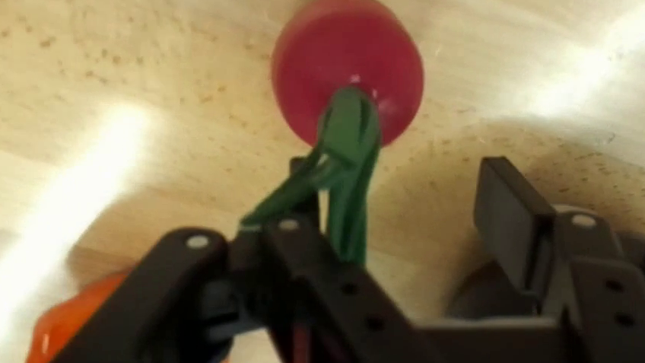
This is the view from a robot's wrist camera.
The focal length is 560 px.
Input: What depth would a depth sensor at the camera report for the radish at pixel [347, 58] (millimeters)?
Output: 169
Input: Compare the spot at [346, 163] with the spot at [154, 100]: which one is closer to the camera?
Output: spot at [346, 163]
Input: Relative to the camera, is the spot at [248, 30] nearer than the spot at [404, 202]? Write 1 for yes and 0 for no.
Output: 1
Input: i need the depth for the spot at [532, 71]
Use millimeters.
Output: 229
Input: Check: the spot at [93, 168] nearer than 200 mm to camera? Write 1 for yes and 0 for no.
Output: 0
